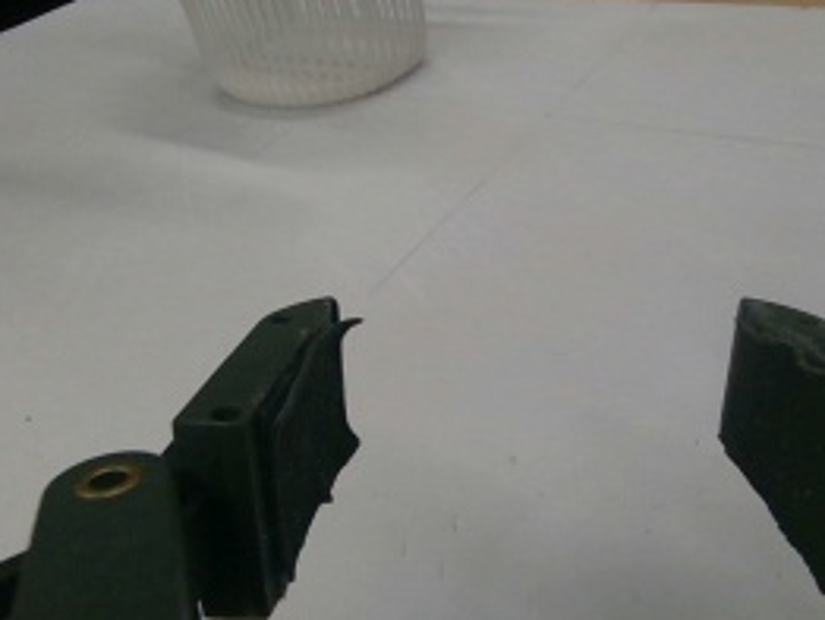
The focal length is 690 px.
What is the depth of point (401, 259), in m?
0.24
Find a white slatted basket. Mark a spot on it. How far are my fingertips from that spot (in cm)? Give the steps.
Where the fingertips would meet: pixel (535, 370), depth ≈ 11.2 cm
White slatted basket: pixel (307, 20), depth ≈ 31.4 cm
Forward = object depth - fingertip depth = 31.4 - 11.2 = 20.2 cm
Right of the fingertips ≈ -8.9 cm
Down from the fingertips ≈ -14.9 cm
Distance = √(forward² + right² + down²) = √(20.2² + (-8.9)² + (-14.9)²) = 26.6 cm
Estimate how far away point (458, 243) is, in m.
0.24
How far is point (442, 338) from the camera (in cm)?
21.0
